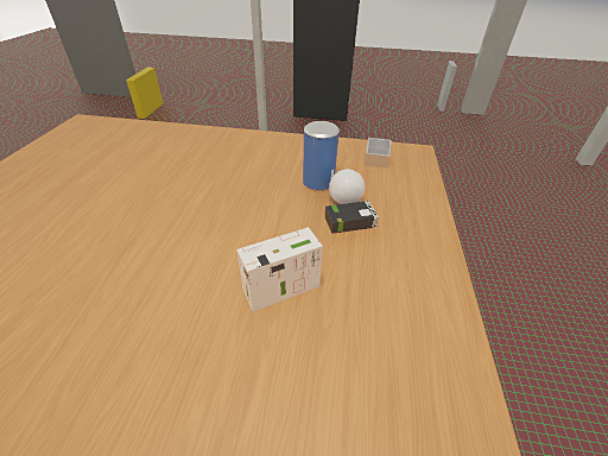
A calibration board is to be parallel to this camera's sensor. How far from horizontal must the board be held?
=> 49 deg
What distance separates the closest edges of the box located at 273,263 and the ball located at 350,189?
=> 16 cm
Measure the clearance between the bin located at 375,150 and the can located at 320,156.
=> 10 cm
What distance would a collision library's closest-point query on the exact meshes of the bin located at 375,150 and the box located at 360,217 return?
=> 17 cm
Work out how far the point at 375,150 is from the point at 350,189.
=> 25 cm
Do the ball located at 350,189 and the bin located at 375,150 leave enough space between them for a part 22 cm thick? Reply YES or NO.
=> NO
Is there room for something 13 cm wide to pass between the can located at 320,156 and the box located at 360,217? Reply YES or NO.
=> NO
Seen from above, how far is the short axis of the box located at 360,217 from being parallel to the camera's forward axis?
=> 13 deg
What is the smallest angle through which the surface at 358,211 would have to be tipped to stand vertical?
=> 90 deg
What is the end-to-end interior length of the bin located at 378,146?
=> 7 cm
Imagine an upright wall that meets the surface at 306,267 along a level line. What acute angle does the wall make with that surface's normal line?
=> 90 deg
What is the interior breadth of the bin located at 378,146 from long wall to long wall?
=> 5 cm
